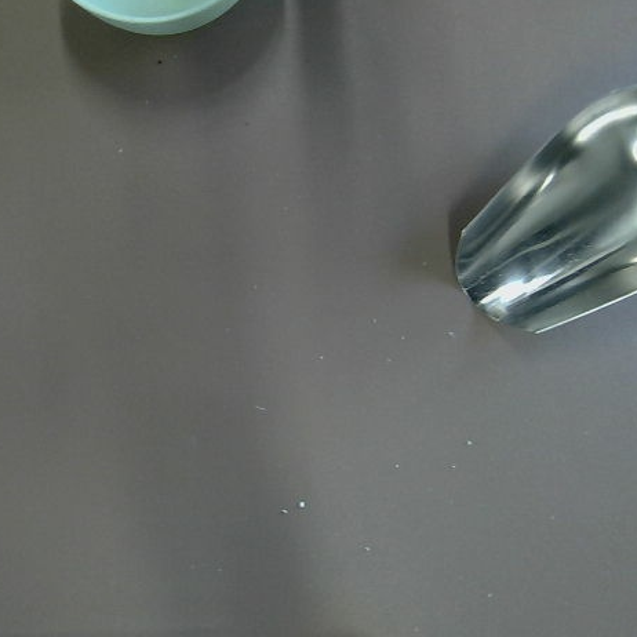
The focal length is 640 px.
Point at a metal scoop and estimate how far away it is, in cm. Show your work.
Location: (583, 230)
Endpoints: (553, 139), (621, 297)
Span in the image = sqrt((621 - 553)**2 + (297 - 139)**2) = 172 px
Actual span ~ 9.3 cm
Depth = focal length * actual span / span in the image = 640 * 9.3 / 172 = 34.6 cm
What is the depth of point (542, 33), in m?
0.363
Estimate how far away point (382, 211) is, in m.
0.369
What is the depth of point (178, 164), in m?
0.381
